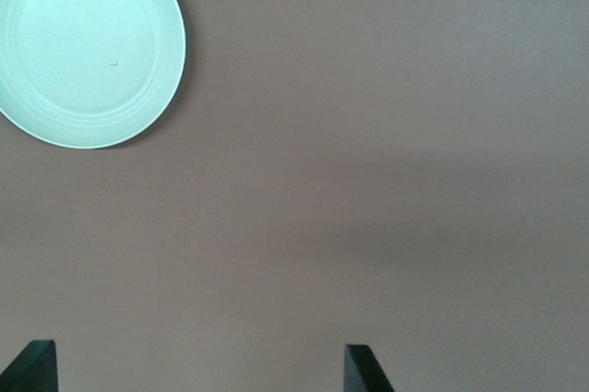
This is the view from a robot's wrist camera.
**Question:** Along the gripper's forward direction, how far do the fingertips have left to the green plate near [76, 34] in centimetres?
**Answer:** 38.4 centimetres.

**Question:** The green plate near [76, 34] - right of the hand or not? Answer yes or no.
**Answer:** No.

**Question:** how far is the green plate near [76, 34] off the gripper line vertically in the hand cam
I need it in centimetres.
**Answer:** Up: 16.8 centimetres.

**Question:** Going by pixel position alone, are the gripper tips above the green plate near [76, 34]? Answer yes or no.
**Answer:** No.

